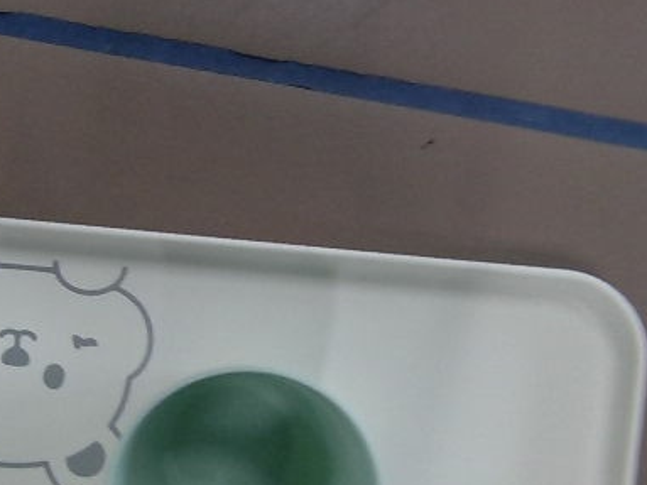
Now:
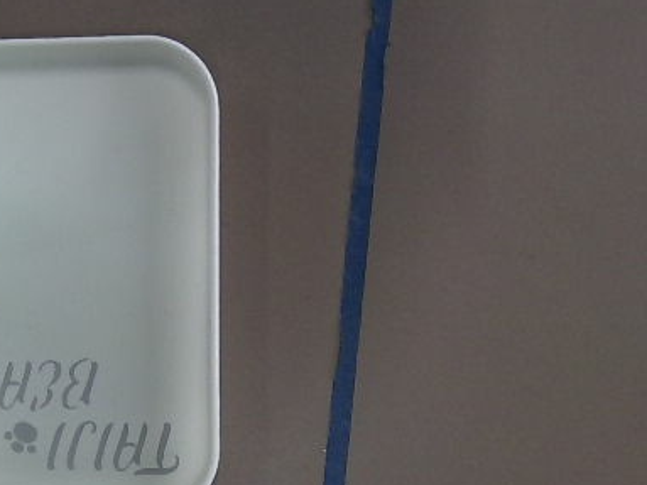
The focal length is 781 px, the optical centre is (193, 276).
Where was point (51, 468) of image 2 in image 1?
out of view
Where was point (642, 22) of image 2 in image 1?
out of view
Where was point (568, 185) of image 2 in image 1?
out of view
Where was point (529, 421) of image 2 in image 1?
out of view
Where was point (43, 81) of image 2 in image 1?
[414, 302]
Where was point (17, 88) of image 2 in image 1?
[381, 306]
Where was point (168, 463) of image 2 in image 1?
out of view
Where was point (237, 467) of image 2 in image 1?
out of view
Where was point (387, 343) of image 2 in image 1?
out of view
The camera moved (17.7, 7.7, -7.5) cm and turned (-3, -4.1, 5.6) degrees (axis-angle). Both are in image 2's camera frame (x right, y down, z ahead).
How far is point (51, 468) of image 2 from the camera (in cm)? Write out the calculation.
Match in image 1: out of view, so can't triangulate
Depth by eye ≈ 37.8 cm
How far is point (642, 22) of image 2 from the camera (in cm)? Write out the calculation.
Match in image 1: out of view, so can't triangulate
Depth by eye ≈ 35.0 cm
